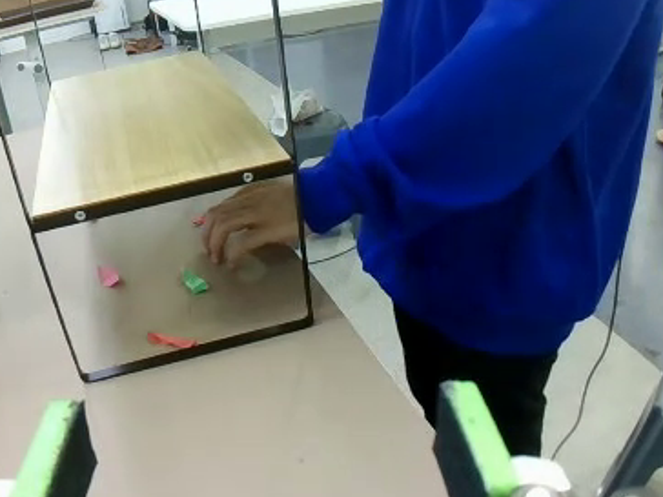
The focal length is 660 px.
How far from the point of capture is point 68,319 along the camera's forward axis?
0.601 m

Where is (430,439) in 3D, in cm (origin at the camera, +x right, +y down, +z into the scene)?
(7.3, 13.6, 45.4)

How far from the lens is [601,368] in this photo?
1.651m

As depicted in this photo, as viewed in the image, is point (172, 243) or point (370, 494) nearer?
point (370, 494)

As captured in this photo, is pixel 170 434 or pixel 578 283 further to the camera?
pixel 578 283

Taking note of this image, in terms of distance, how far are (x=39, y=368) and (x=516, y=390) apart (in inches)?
20.94

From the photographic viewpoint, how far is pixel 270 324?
58.0 centimetres

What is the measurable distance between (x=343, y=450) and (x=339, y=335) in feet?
0.420

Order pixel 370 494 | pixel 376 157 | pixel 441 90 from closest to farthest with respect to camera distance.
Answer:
pixel 370 494 → pixel 441 90 → pixel 376 157

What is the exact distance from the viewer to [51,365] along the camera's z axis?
1.781 ft

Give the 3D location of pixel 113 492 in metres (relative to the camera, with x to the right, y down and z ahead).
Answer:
(-0.150, 0.176, 0.426)

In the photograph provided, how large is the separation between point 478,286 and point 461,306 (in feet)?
0.131

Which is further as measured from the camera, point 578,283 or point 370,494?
point 578,283

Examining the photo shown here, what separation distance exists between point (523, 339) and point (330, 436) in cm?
29.3

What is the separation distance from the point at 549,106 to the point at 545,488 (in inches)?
15.54

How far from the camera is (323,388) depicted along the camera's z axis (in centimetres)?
51.1

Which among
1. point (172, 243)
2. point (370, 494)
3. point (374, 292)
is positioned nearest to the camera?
point (370, 494)

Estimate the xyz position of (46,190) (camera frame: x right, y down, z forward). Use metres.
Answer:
(-0.222, -0.045, 0.478)

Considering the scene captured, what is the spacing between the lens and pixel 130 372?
535 millimetres

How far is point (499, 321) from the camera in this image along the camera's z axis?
66.4cm

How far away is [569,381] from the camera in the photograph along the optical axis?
1639mm

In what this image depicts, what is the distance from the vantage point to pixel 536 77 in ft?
1.433

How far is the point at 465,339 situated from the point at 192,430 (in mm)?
340
